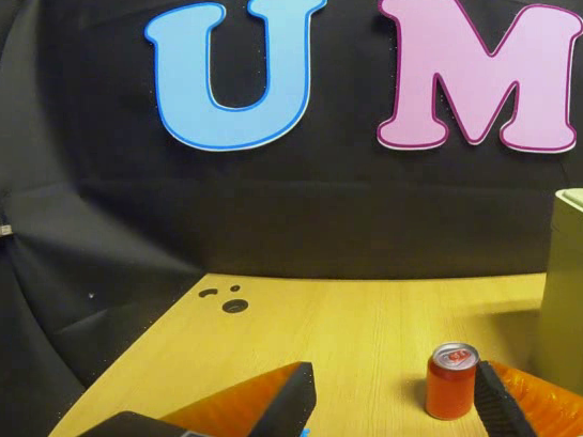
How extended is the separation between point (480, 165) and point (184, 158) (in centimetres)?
53.4

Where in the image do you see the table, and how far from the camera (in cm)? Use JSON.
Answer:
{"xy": [367, 334], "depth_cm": 52.1}

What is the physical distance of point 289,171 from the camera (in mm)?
594

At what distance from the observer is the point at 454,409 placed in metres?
0.301

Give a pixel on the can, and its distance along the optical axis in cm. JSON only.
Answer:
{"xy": [449, 379], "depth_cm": 28.7}

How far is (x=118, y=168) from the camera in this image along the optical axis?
2.173 ft

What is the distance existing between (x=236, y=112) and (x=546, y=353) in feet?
2.050

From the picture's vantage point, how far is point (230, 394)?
0.120 metres

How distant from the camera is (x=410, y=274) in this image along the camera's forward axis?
2.149 ft

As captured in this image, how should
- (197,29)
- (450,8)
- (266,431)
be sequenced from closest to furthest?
(266,431), (450,8), (197,29)

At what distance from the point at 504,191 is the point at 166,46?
67.9cm

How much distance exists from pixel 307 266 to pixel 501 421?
615 millimetres

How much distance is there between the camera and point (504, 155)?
1.578 feet

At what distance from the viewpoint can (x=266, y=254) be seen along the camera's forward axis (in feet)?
2.315

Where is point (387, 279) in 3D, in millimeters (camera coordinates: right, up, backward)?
(196, -145, -680)

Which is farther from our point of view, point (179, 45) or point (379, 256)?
point (379, 256)

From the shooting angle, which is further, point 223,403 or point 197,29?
point 197,29

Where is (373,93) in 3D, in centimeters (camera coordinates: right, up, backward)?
(12.1, 22.7, -50.0)

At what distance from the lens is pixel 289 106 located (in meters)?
0.533
